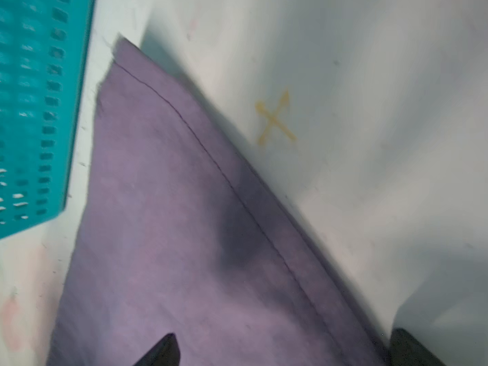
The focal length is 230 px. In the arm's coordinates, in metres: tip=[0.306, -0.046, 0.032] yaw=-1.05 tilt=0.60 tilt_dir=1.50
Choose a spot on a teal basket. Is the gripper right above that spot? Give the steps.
Teal basket: at (17, 47)
Where the gripper would land: (301, 310)
Offset right in the picture ≈ -0.176 m
Offset up in the picture ≈ 0.133 m
Picture right, in the arm's axes = (cos(yaw), sin(yaw)) = (cos(-1.05), sin(-1.05)) = (0.498, -0.867)
Picture up, in the arm's axes = (-sin(yaw), cos(yaw)) = (0.867, 0.498)
Move = offset right × picture right + offset up × picture up = -0.176 × (0.498, -0.867) + 0.133 × (0.867, 0.498) = (0.028, 0.219) m
New position = tip + move = (0.306, -0.046) + (0.028, 0.219) = (0.334, 0.173) m
Length of the move = √(0.028² + 0.219²) = 0.221 m
Lined up (within 0.02 m)? 0.221 ≥ 0.02, so no
